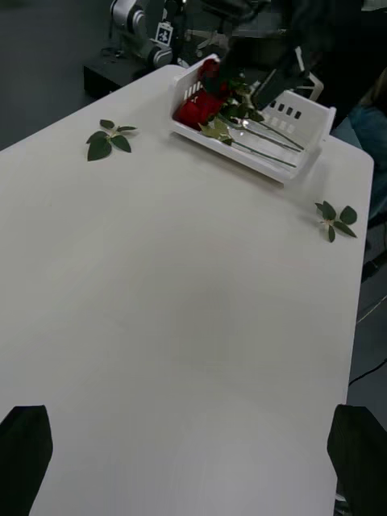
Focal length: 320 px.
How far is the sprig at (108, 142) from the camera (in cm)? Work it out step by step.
Physical size ≈ 8.9 cm
Edges: (89, 138), (130, 147)
Apparent size = sqrt((130 - 89)^2 + (147 - 138)^2) = 42 px
Depth = focal length * physical size / apparent size = 320 * 8.9 / 42 = 67.8 cm
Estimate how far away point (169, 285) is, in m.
0.506
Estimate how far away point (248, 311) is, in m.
0.508
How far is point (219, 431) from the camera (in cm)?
38.9
